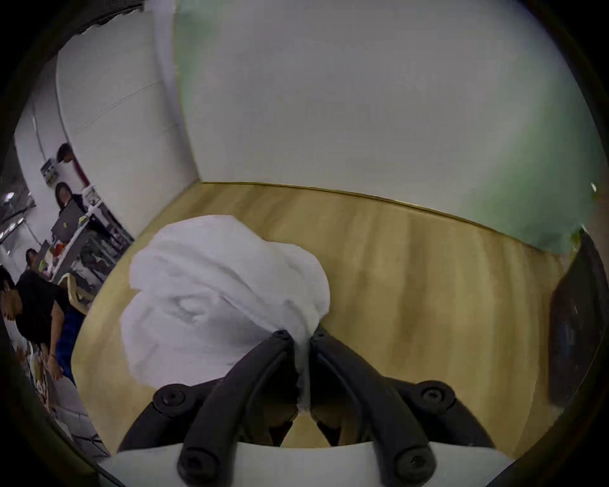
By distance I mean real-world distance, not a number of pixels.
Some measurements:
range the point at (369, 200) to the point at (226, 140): 334 millimeters
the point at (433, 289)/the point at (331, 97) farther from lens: the point at (331, 97)
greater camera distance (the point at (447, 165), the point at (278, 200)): the point at (278, 200)
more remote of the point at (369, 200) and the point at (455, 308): the point at (369, 200)
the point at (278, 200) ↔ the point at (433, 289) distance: 306 millimeters
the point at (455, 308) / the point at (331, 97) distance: 355 millimeters
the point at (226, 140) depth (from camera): 341 millimeters
